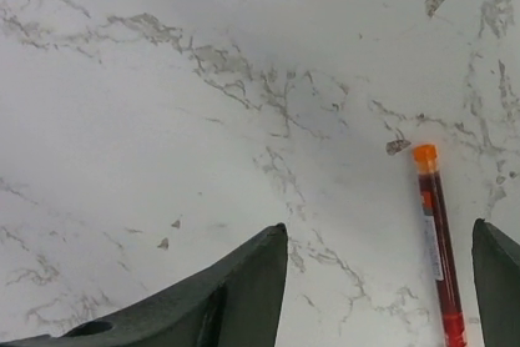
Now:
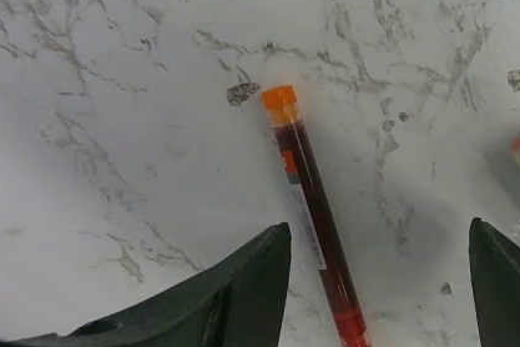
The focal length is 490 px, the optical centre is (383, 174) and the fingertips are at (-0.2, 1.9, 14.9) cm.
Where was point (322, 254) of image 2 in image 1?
[441, 268]
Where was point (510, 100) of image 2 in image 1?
out of view
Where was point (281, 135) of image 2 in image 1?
[423, 180]
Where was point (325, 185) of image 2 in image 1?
[449, 218]
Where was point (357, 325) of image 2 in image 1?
[458, 325]
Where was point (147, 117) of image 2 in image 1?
[328, 157]
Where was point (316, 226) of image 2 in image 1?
[439, 247]
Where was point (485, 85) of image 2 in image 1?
out of view
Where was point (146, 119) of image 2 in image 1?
[327, 157]
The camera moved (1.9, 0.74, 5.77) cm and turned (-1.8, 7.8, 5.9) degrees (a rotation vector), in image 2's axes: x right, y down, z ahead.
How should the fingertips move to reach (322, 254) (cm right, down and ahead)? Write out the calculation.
Same point in image 1: (441, 268)
Lens distortion: small
Corrected for the turn = (441, 268) rotated by (1.8, -7.8, -5.9) degrees = (382, 248)
Disparity in x = 382 - 322 = 60 px
Pixels from centre = 382 - 383 = -1 px
Depth = (focal length * move right - pixels from centre * move ahead) / disparity = (490 * 1.9 - (-1) * 5.77) / 60 = (931 - (-5.77)) / 60 = 936.77 / 60 = 15.6 cm
Right of the camera = (x - centre x) * depth / focal length = (322 - 383) * 15.6 / 490 = -1.9 cm
Down from the camera = (y - centre y) * depth / focal length = (254 - 174) * 15.6 / 490 = 2.5 cm
Offset = (right, down, depth) - fingertips = (-1.9, 2.5, 15.6) - (-0.2, 1.9, 14.9) = (-1.7, 0.6, 0.7) cm
Between the fingers? yes
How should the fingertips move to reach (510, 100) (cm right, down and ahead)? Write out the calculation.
Same point in image 1: out of view, so can't triangulate
Depth by eye ~ 14.9 cm
Right of the camera = (x - centre x) * depth / focal length = (510 - 383) * 14.9 / 490 = 3.9 cm
Down from the camera = (y - centre y) * depth / focal length = (100 - 174) * 14.9 / 490 = -2.3 cm
Offset = (right, down, depth) - fingertips = (3.9, -2.3, 14.9) - (-0.2, 1.9, 14.9) = (4.1, -4.2, 0.0) cm
Between the fingers? no
